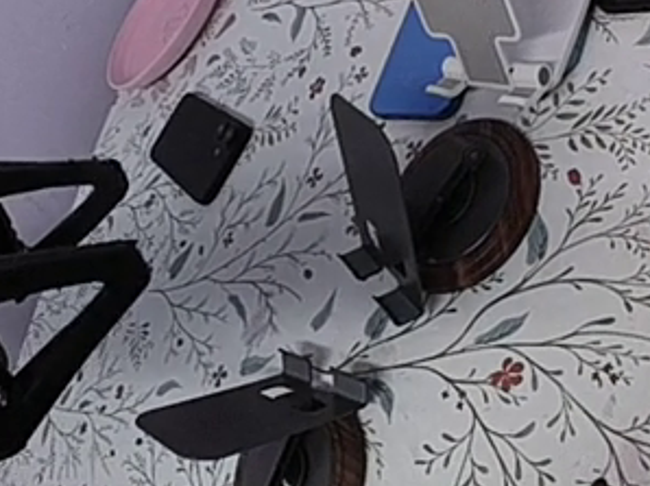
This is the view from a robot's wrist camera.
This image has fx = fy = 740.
Prompt: How much distance separates the camera from pixel (230, 360)? Report lengths in centimeters.
Response: 46.6 centimeters

Prompt: Measure pixel (140, 310) to pixel (380, 458), straight line. Report lengths in centimeters.
Response: 29.5 centimeters

Prompt: please estimate depth for pixel (380, 458)
Report lengths in centimeters.
Response: 34.6 centimeters

Prompt: Which is closer: pixel (140, 310), pixel (424, 428)?
Response: pixel (424, 428)

Prompt: From where this photo was taken, how far away is pixel (526, 443)? Report lengths in centimeters.
Response: 29.2 centimeters

Prompt: Can you see whether pixel (262, 27) or pixel (118, 463) is farther from the camera?
Response: pixel (262, 27)

Prompt: Judging from the image, how far is pixel (424, 428) from pixel (262, 27)? Report lengths in centimeters.
Response: 40.8 centimeters

